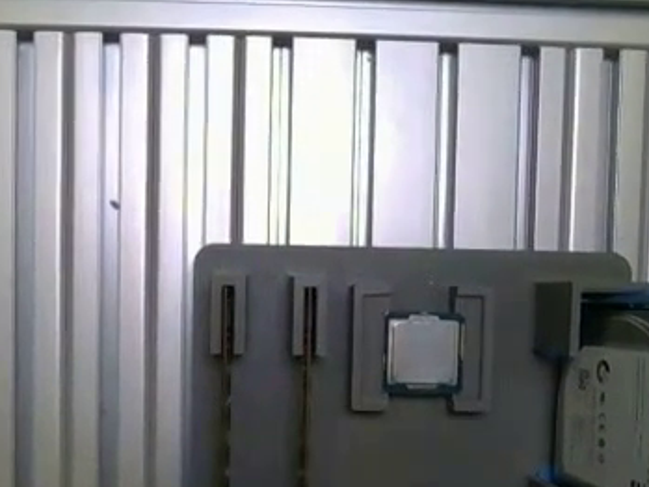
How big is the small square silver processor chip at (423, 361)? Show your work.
Actual span: about 3.7 cm
Edge pixels: (423, 313), (423, 394)
Span in pixels = 394 - 313 = 81 px
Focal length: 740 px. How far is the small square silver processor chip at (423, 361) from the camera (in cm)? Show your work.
Depth = focal length * actual span / span in pixels = 740 * 3.7 / 81 = 33.8 cm
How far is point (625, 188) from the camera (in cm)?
35.1
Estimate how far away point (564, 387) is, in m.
0.33
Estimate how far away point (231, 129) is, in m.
0.34
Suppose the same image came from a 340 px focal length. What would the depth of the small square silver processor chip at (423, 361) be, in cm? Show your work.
Depth = focal length * actual span / span in pixels = 340 * 3.7 / 81 = 15.5 cm
